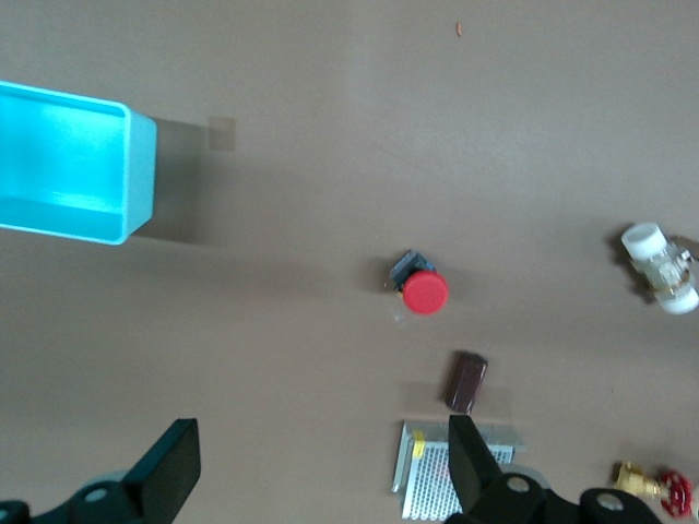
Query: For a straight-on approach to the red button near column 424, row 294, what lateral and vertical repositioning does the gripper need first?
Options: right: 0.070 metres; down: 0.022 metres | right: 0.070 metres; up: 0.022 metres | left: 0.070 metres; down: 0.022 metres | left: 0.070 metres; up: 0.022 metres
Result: right: 0.070 metres; up: 0.022 metres
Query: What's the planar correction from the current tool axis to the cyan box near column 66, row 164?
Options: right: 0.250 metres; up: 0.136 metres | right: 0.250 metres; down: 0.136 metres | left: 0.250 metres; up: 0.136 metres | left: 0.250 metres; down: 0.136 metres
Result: left: 0.250 metres; up: 0.136 metres
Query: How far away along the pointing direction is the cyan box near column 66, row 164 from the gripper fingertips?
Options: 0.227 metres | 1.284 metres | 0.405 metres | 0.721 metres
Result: 0.227 metres
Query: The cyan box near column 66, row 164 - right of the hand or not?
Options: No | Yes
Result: No
